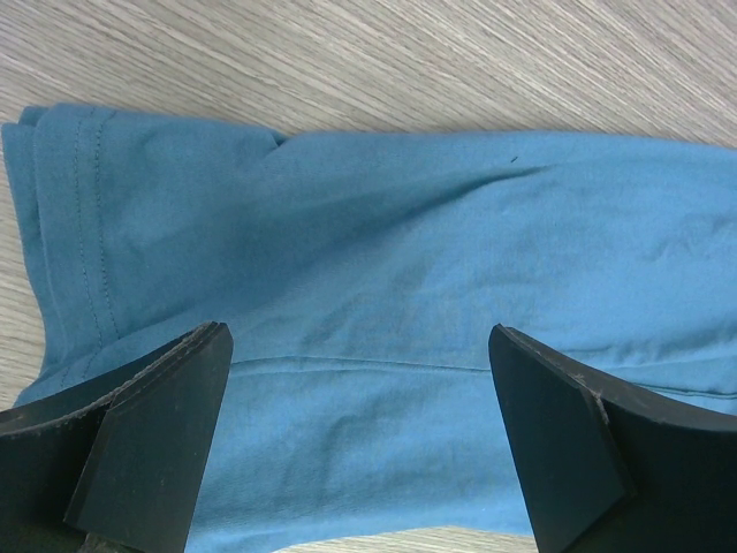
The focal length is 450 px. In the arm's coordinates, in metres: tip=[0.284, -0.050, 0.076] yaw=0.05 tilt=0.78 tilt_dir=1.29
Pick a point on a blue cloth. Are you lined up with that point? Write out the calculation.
Blue cloth: at (362, 259)
Going straight down, the gripper lands at: (323, 302)
Offset right in the image ≈ 0.018 m
Offset up in the image ≈ 0.019 m
Image right, in the arm's axes = (cos(yaw), sin(yaw)) = (cos(0.05), sin(0.05)) = (0.999, 0.050)
Image up, in the arm's axes = (-sin(yaw), cos(yaw)) = (-0.050, 0.999)
Move = offset right × image right + offset up × image up = 0.018 × (0.999, 0.050) + 0.019 × (-0.050, 0.999) = (0.017, 0.020) m
New position = tip + move = (0.284, -0.050) + (0.017, 0.020) = (0.301, -0.030) m
Distance to move = √(0.017² + 0.020²) = 0.026 m
Lined up (within 0.02 m)? 0.026 ≥ 0.02, so no
